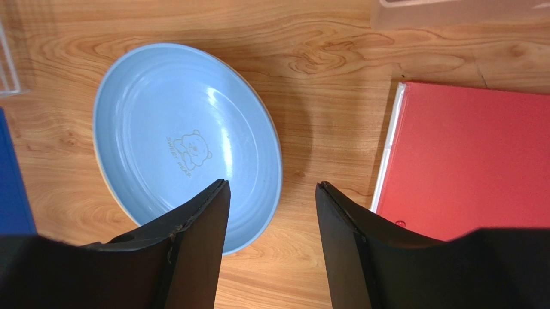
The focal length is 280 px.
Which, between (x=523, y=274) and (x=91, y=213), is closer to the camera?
(x=523, y=274)

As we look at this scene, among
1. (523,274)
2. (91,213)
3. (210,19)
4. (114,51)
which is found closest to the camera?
(523,274)

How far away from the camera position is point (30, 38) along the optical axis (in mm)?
304

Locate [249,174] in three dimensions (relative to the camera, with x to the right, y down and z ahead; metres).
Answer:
(-0.021, 0.019, 0.256)

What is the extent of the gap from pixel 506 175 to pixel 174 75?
27.6 centimetres

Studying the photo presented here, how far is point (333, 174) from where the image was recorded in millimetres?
251

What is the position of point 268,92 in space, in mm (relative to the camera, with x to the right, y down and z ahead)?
(-2, -54, 246)

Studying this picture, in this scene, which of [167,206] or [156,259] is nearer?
[156,259]

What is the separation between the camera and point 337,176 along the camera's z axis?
25.0cm

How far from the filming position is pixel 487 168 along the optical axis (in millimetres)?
201

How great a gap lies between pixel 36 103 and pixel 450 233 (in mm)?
456

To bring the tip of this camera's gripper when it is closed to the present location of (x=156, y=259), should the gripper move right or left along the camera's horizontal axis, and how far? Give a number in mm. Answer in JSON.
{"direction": "left", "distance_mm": 25}

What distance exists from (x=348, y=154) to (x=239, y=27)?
145mm

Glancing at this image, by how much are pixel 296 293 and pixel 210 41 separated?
10.60 inches

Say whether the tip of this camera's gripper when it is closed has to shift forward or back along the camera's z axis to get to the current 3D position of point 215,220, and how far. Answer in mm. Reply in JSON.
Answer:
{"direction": "back", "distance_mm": 30}

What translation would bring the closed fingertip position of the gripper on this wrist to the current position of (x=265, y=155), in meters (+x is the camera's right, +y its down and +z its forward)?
(-0.004, -0.015, 0.085)

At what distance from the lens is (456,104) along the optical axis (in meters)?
0.195

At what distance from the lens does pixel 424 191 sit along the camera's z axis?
0.711ft

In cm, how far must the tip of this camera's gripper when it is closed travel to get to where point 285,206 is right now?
12.9

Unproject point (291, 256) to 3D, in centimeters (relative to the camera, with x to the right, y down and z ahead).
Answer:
(2.1, 10.7, 28.6)

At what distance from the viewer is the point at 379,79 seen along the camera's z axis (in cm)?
21.9

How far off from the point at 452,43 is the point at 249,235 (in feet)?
0.719

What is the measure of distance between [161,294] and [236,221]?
0.663 ft

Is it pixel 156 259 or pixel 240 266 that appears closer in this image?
pixel 156 259

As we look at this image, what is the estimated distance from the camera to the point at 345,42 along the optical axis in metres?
0.218

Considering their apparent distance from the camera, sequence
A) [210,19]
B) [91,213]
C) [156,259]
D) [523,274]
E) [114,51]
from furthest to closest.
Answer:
1. [91,213]
2. [114,51]
3. [210,19]
4. [156,259]
5. [523,274]

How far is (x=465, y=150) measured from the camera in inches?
7.93
